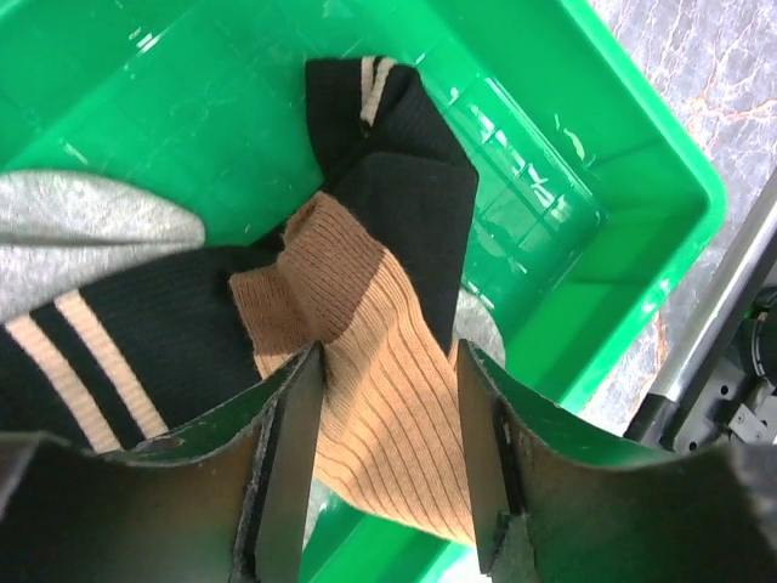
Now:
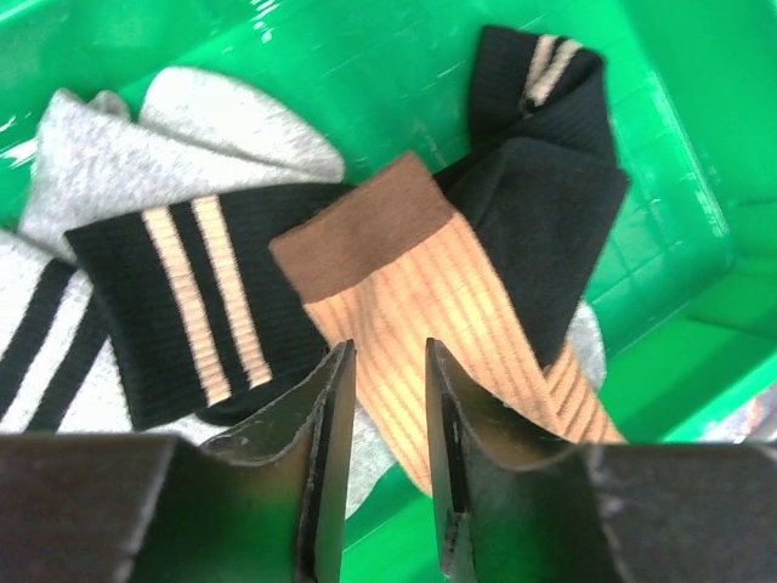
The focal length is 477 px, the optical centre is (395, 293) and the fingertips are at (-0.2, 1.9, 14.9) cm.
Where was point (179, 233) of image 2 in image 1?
[47, 336]
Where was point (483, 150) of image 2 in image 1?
[337, 175]
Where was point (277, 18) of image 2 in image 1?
[102, 101]
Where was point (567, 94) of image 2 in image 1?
[391, 110]
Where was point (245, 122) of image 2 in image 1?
[90, 210]
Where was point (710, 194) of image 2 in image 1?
[565, 162]
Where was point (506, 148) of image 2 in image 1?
[361, 167]
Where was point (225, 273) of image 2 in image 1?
[108, 360]
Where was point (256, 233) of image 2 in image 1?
[129, 315]
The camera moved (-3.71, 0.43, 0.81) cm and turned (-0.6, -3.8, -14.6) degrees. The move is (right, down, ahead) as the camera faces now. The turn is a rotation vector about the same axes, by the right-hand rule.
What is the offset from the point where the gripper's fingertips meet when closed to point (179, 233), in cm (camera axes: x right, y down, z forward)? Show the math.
Same point in image 1: (47, 336)
Lens distortion: small
With the camera's turn undone = (47, 336) rotated by (0.6, 3.8, 14.6) degrees = (94, 248)
Disparity in x = 94 - 179 = -85 px
Pixels from centre = 94 - 395 = -301 px
Depth = (focal length · move right - pixels from centre · move ahead) / disparity = (477 · (-3.71) - (-301) · 0.81) / (-85) = (-1769.67 - (-243.81)) / (-85) = -1525.86 / (-85) = 18.0 cm
Right of the camera = (x - centre x) · depth / focal length = (179 - 395) · 18.0 / 477 = -8.2 cm
Down from the camera = (y - centre y) · depth / focal length = (233 - 293) · 18.0 / 477 = -2.3 cm
From the fingertips = (right, down, depth) - fingertips = (-8.2, -2.3, 18.0) - (-0.2, 1.9, 14.9) = (-8.0, -4.2, 3.1) cm
Between the fingers? no
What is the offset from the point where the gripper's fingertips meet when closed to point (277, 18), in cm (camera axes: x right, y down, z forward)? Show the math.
Same point in image 1: (102, 101)
Lens distortion: small
With the camera's turn undone = (102, 101) rotated by (0.6, 3.8, 14.6) degrees = (198, 40)
Disparity in x = 198 - 277 = -79 px
Pixels from centre = 198 - 395 = -197 px
Depth = (focal length · move right - pixels from centre · move ahead) / disparity = (477 · (-3.71) - (-197) · 0.81) / (-79) = (-1769.67 - (-159.57)) / (-79) = -1610.1 / (-79) = 20.4 cm
Right of the camera = (x - centre x) · depth / focal length = (277 - 395) · 20.4 / 477 = -5.0 cm
Down from the camera = (y - centre y) · depth / focal length = (18 - 293) · 20.4 / 477 = -11.8 cm
From the fingertips = (right, down, depth) - fingertips = (-5.0, -11.8, 20.4) - (-0.2, 1.9, 14.9) = (-4.8, -13.7, 5.5) cm
Between the fingers? no
